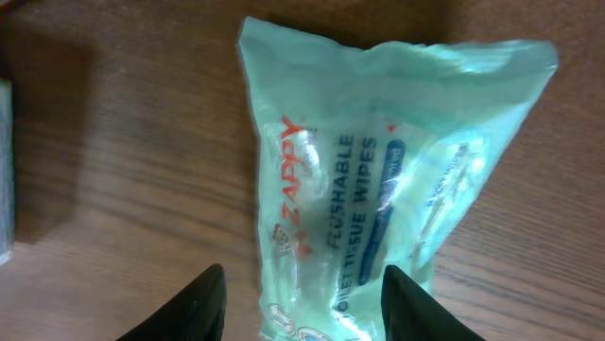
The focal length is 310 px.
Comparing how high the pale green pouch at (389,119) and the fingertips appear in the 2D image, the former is higher.
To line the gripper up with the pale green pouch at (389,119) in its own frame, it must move 4.6 centimeters up.
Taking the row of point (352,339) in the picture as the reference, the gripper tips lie above it.
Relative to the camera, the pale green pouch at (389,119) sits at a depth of 9.2 centimeters.
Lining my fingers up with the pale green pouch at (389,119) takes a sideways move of 2.7 centimeters to the right.
